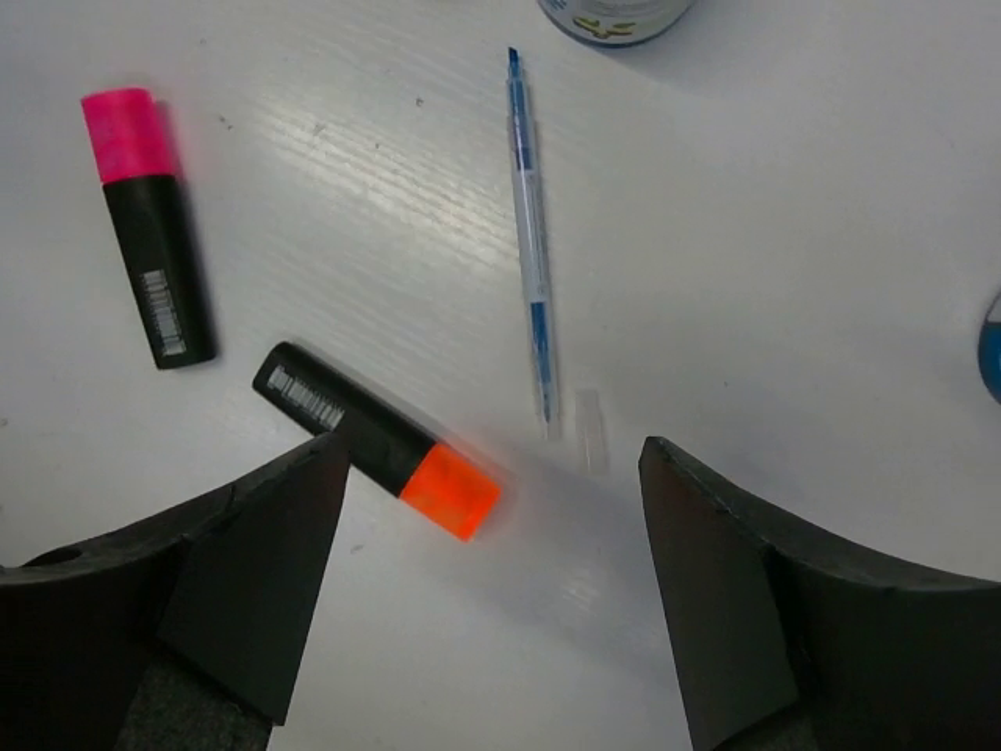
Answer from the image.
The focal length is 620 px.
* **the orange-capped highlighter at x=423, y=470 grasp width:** 1.0 inches.
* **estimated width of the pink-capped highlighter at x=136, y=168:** 1.0 inches.
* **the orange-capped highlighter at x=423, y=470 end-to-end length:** 4.0 inches.
